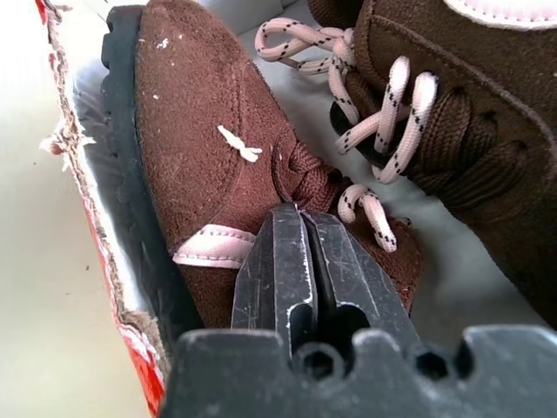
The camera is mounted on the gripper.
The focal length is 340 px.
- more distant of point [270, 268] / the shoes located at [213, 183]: The shoes located at [213, 183]
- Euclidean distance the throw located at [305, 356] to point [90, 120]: Can't see any throw
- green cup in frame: False
